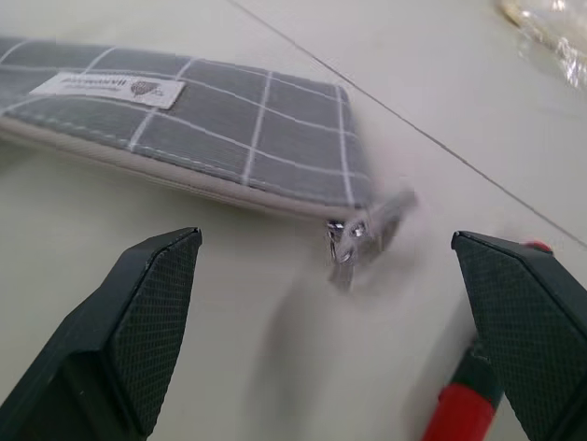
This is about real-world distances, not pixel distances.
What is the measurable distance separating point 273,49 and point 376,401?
0.245 metres

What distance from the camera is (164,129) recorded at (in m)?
0.138

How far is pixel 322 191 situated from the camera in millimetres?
145

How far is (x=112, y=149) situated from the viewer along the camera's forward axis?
0.127 meters

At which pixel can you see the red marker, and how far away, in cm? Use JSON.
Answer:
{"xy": [460, 416], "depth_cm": 13.0}

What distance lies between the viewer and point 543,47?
0.345m

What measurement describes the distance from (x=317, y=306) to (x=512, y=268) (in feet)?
0.286

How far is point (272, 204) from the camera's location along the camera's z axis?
0.135 meters

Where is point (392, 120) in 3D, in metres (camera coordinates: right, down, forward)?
(0.066, -0.067, 0.247)

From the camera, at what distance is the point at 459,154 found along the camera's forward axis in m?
0.237

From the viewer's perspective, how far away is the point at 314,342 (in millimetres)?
143

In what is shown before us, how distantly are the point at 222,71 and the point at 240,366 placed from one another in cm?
14.2

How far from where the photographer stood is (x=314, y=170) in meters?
0.153

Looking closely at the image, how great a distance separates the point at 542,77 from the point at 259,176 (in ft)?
1.039

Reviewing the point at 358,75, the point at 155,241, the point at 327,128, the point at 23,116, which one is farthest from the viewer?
the point at 358,75

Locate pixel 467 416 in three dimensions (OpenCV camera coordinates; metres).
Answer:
(0.061, 0.069, 0.129)

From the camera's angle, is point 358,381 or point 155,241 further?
point 358,381

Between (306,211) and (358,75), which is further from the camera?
(358,75)
